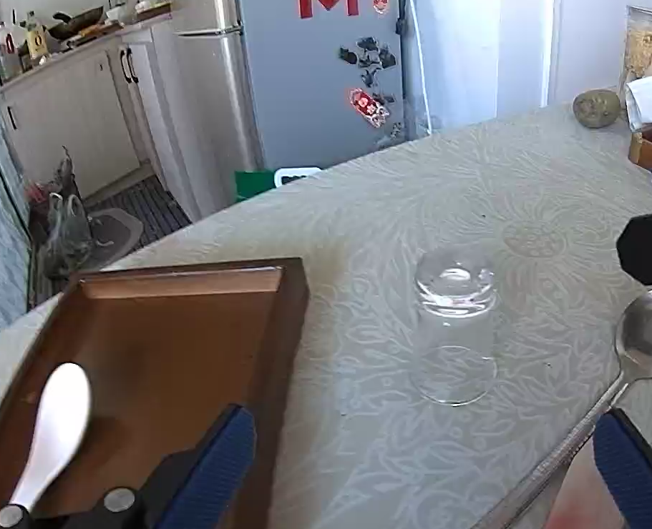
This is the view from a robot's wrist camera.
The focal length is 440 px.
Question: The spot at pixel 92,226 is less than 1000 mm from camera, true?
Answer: No

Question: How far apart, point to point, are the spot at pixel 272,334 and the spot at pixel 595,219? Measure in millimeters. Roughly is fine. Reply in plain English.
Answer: Roughly 250 mm.

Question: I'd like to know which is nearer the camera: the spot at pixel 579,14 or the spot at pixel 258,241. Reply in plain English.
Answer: It looks like the spot at pixel 258,241 is nearer.

